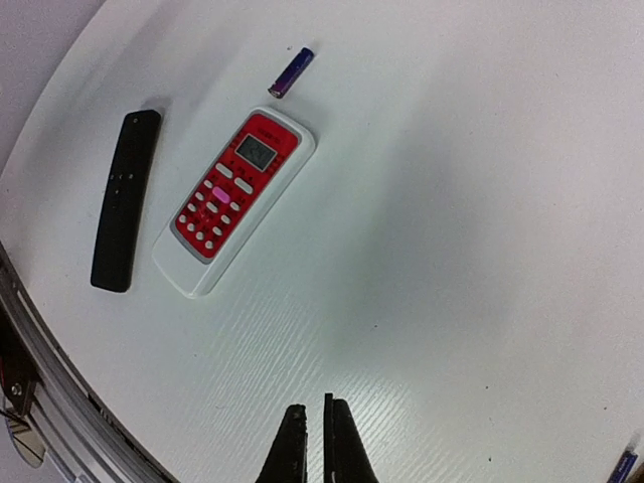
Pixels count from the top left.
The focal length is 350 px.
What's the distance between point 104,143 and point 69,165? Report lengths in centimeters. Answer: 5.6 cm
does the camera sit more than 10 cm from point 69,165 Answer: yep
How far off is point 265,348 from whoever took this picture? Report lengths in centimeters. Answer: 21.0 cm
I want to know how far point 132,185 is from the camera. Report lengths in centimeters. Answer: 24.3 cm
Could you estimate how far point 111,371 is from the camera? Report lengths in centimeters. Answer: 24.1 cm
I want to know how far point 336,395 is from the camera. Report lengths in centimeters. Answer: 19.5 cm
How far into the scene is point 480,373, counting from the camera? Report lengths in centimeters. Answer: 17.5 cm
